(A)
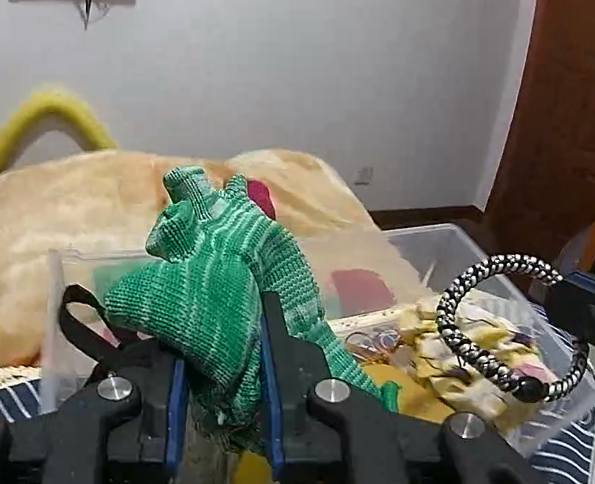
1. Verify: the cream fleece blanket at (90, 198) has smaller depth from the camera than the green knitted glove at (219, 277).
No.
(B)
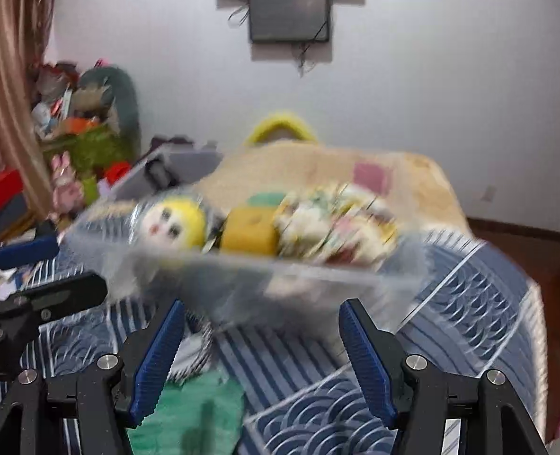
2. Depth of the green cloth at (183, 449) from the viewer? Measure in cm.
Roughly 11.7 cm.
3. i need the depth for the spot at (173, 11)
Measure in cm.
Roughly 122.2 cm.
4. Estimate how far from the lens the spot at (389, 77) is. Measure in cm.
Roughly 126.3 cm.
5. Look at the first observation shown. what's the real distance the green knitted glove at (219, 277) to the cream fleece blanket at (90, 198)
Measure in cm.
Roughly 57.8 cm.
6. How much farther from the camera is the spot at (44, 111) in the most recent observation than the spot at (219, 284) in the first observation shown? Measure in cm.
122.1 cm.
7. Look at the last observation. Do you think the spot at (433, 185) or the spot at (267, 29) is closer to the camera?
The spot at (433, 185).
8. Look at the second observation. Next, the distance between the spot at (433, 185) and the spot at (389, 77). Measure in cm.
Roughly 85.7 cm.
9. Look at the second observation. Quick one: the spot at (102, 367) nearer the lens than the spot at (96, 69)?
Yes.
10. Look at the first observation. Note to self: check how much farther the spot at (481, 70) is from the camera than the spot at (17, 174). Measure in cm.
Roughly 127.1 cm.
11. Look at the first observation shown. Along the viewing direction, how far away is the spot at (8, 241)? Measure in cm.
Roughly 49.1 cm.
